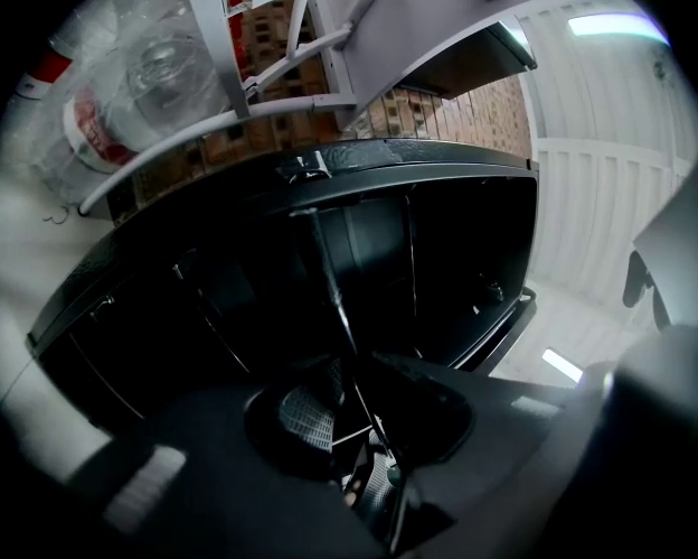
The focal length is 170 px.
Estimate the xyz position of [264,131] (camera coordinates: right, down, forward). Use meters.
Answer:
(-0.234, -0.400, 0.339)

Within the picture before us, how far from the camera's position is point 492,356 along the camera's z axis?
0.268 meters

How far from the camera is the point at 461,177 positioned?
13.2cm

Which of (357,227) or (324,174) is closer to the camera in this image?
(324,174)

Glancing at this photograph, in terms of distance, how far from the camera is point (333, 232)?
0.430 m

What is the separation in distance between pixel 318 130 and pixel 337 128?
59mm

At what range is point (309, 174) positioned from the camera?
91 mm

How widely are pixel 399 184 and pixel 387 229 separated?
15.17 inches

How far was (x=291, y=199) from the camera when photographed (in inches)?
3.70

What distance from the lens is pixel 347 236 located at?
448 millimetres

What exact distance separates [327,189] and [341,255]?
0.366 meters

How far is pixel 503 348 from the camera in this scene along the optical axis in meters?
0.276

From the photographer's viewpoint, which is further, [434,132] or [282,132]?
[434,132]

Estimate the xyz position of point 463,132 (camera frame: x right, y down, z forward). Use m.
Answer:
(0.522, -0.667, 0.519)

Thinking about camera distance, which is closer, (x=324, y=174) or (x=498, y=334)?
(x=324, y=174)

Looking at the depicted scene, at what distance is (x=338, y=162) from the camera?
9.5 cm

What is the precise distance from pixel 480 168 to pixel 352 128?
45.7cm

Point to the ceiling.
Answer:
[603, 159]
